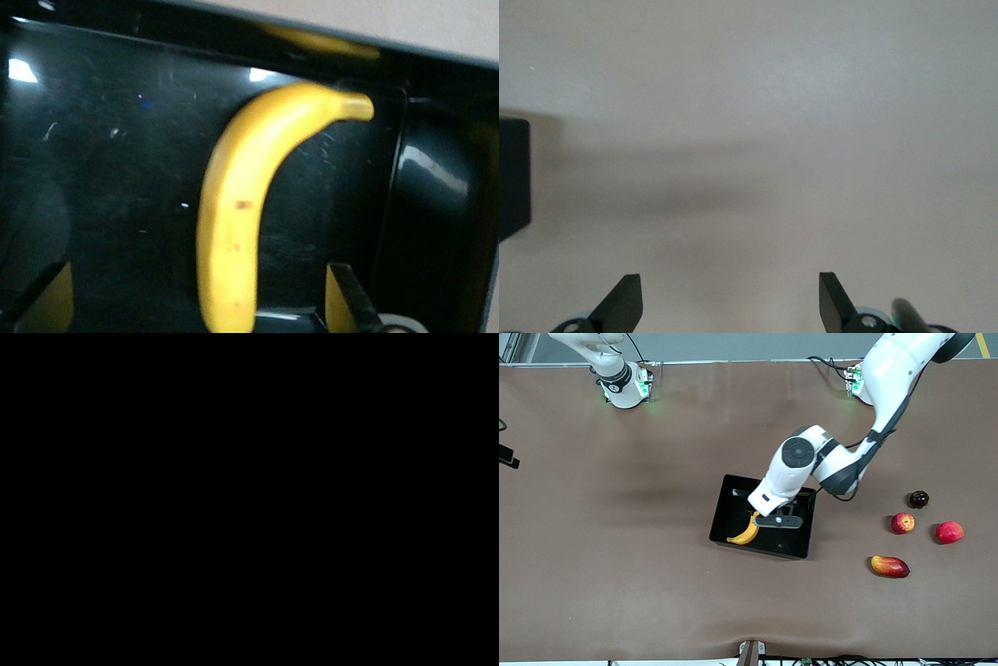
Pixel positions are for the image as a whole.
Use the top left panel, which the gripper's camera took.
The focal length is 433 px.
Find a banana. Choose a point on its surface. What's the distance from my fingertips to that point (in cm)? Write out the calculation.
Where the fingertips would meet: pixel (199, 288), depth ~ 16.4 cm
Banana: pixel (251, 198), depth ~ 26.5 cm
Forward = object depth - fingertip depth = 26.5 - 16.4 = 10.1 cm
Right of the fingertips ~ 2.6 cm
Down from the fingertips ~ -1.7 cm
Total distance = sqrt(forward**2 + right**2 + down**2) = sqrt(10.1**2 + 2.6**2 + (-1.7)**2) = 10.6 cm
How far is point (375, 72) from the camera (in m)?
0.282
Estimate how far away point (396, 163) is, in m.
0.318
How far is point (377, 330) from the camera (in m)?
0.111
